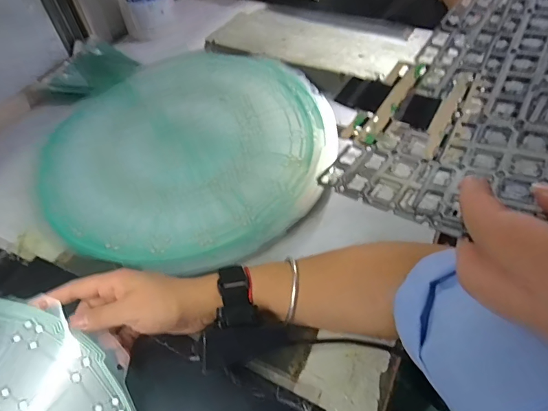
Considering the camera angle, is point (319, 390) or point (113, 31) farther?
point (113, 31)

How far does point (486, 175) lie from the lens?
0.199 m

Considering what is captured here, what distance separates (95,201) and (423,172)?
0.372m

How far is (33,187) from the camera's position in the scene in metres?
0.468

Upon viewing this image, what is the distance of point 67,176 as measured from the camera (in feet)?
1.550

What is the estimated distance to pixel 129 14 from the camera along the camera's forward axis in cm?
68.9

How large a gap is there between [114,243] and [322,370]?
0.246 m

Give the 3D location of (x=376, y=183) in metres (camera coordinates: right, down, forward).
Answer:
(0.056, -0.012, 0.214)

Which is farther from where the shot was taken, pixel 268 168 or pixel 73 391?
pixel 268 168

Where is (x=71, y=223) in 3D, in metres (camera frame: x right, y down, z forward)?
(-0.225, 0.020, 0.431)

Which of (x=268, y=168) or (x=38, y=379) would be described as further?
(x=268, y=168)

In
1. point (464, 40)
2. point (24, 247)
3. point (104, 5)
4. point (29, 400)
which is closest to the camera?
point (464, 40)

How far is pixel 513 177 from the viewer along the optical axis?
19.3 cm

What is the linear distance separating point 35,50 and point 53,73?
0.042m

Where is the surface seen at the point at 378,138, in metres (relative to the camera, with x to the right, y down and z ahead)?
(0.064, -0.041, 0.238)

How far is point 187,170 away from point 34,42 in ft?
1.142

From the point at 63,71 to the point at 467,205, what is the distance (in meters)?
0.666

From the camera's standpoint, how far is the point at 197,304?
32.9 cm

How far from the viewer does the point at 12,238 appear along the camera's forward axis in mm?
455

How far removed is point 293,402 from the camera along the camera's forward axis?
0.329 m

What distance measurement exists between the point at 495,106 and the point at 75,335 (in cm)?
36.1

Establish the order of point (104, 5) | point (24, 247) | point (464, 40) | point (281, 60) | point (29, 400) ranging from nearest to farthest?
point (464, 40) → point (29, 400) → point (24, 247) → point (281, 60) → point (104, 5)

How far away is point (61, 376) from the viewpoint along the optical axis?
0.321 meters
